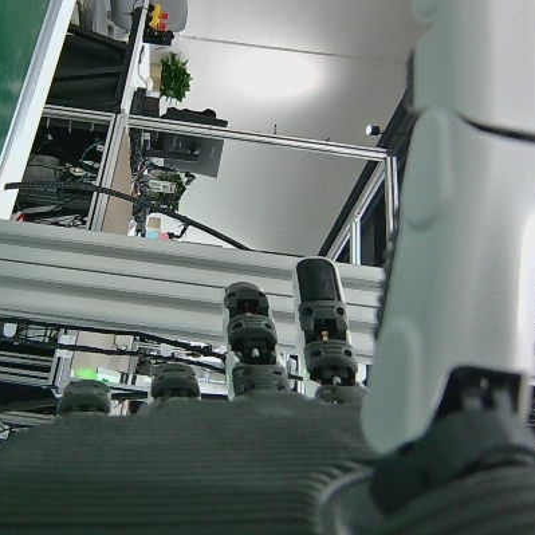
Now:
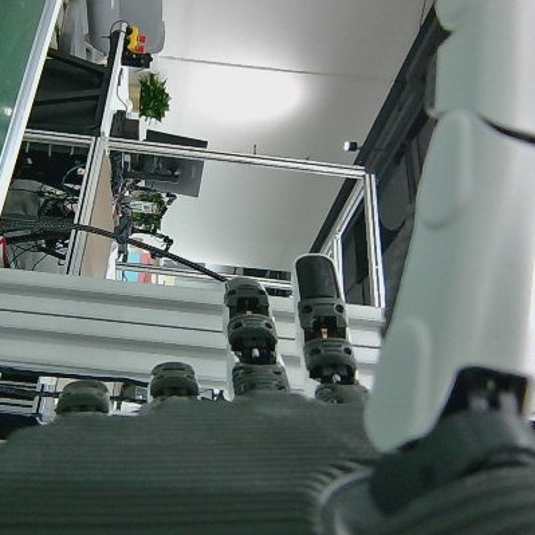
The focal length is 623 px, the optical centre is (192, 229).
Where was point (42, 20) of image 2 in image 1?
out of view
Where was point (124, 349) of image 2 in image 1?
[139, 303]
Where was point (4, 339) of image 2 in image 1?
[22, 291]
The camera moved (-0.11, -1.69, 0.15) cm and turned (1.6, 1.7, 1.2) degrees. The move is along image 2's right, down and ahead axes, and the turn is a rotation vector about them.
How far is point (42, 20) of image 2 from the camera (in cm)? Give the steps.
Match in image 1: out of view, so can't triangulate
Depth ~ 39.2 cm
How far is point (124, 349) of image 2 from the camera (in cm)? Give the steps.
Match in image 1: (139, 303)
Lens distortion: small
Corrected for the turn = (139, 303) rotated by (-1.6, -1.7, -1.2) degrees = (122, 322)
Parallax in y = 322 - 349 = -27 px
Pixels from centre = 322 - 229 = 93 px
Depth = (focal length * move down - pixels from centre * move ahead) / parallax = (623 * (-1.69) - 93 * 0.15) / (-27) = (-1052.87 - 13.95) / (-27) = -1066.82 / (-27) = 39.5 cm
